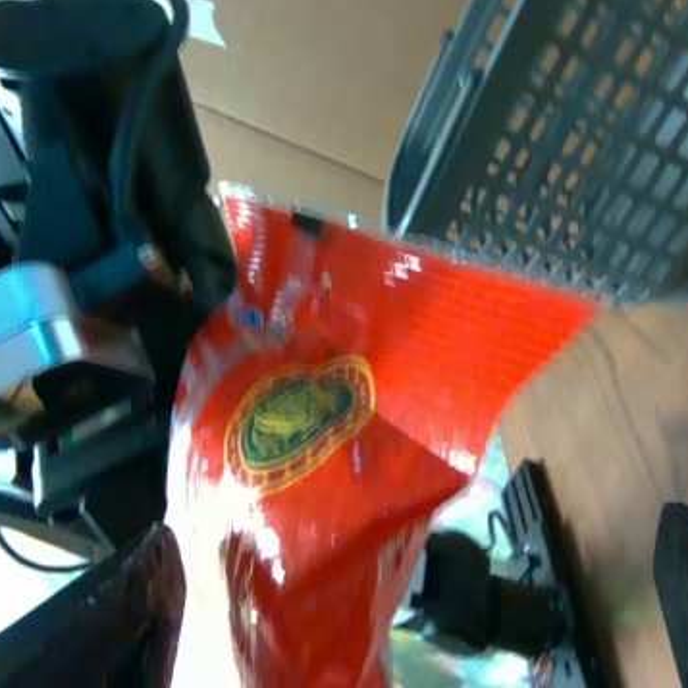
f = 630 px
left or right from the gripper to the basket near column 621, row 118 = right
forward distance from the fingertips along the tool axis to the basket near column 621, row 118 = 42 centimetres
